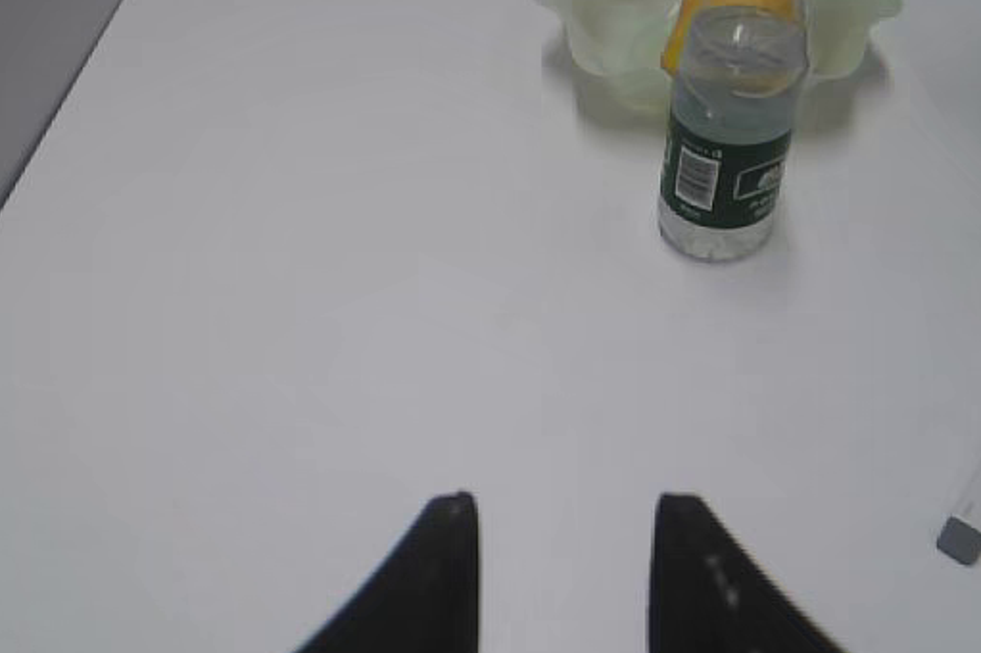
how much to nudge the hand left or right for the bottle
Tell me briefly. Roughly 80 mm to the right for the bottle.
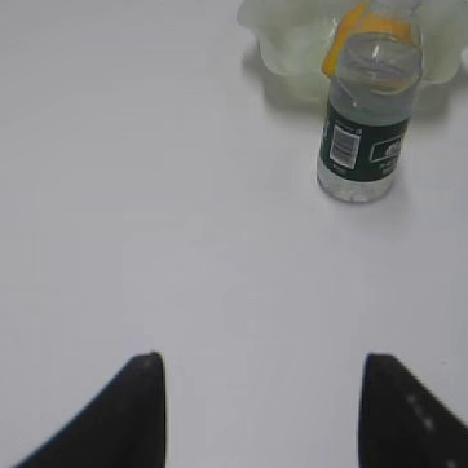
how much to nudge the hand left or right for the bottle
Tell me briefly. Roughly 78 mm to the right for the bottle.
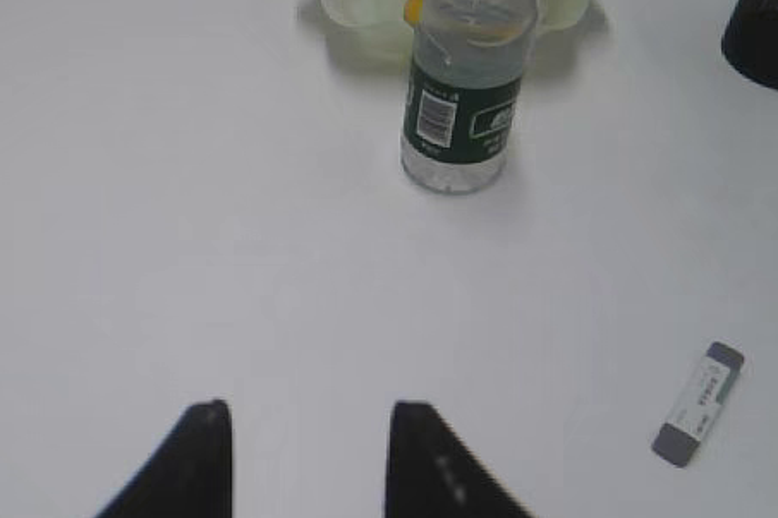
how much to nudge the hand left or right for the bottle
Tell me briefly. Roughly 84 mm to the right for the bottle.
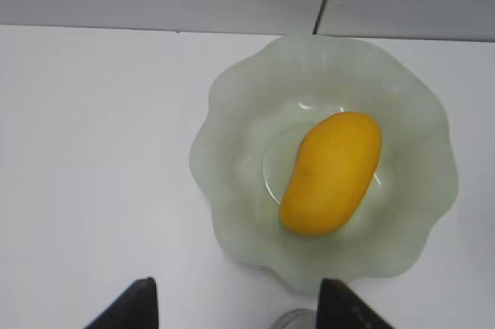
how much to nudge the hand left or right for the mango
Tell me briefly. Roughly 82 mm to the right for the mango.
